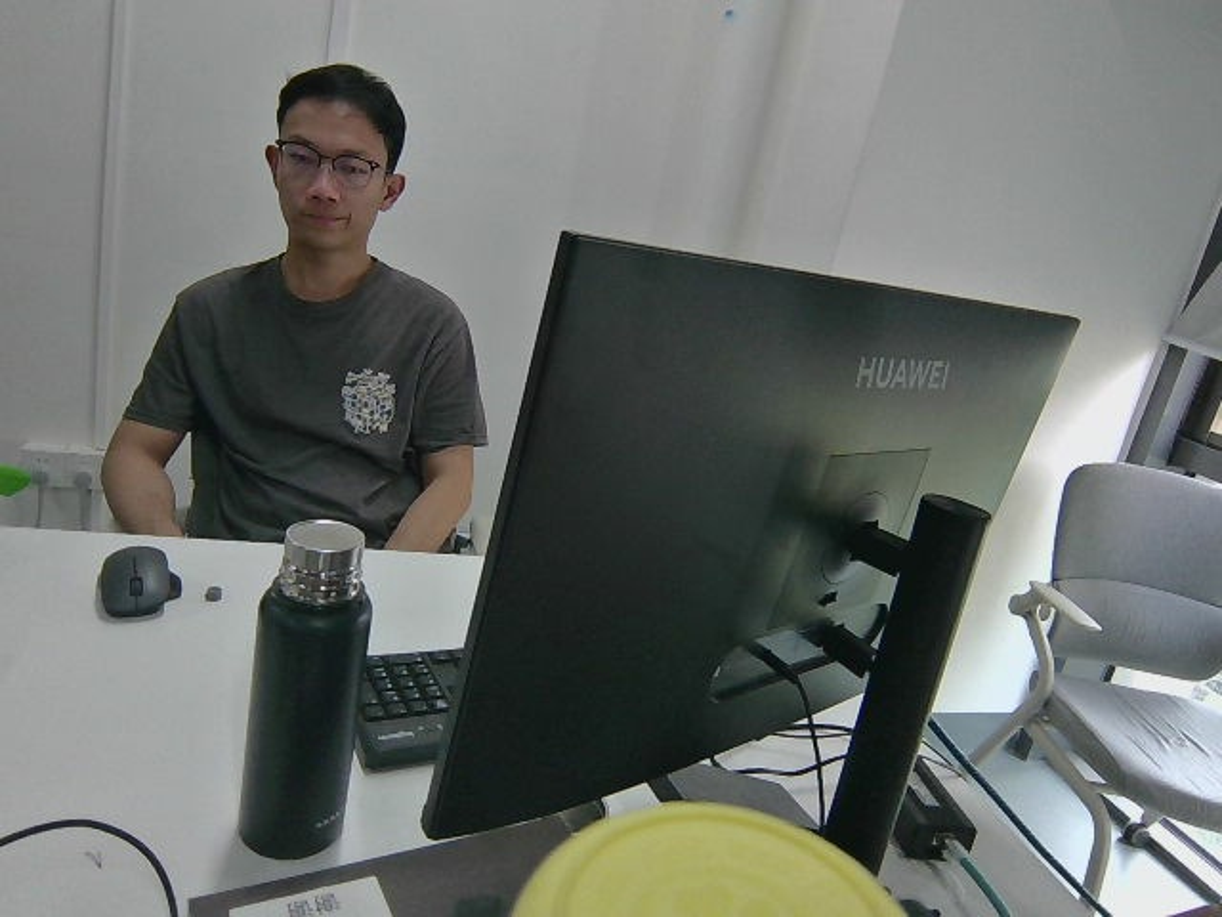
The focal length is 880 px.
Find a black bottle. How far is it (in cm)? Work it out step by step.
Position in the image: (312, 640)
Edges: (282, 858), (327, 521)
Size in pixels = √((327 - 282)² + (858 - 521)²) = 340 px
True size ≈ 23.2 cm
Depth = focal length × true size / size in pixels = 880 × 23.2 / 340 = 60.0 cm
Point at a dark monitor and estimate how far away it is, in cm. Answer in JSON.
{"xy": [728, 415], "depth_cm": 44.6}
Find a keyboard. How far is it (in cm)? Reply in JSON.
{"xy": [405, 702], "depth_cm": 75.5}
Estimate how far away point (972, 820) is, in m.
0.772
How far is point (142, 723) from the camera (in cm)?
69.2
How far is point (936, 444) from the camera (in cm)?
59.7
